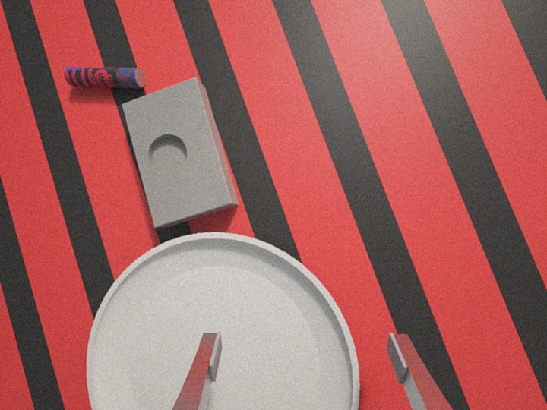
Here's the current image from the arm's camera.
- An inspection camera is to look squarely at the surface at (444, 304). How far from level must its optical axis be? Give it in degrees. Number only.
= 90
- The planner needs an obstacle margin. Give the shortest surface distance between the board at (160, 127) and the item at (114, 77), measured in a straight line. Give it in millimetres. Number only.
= 11
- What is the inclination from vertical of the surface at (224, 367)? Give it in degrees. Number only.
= 90
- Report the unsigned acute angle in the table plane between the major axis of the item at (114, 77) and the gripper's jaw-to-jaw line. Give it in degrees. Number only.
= 5
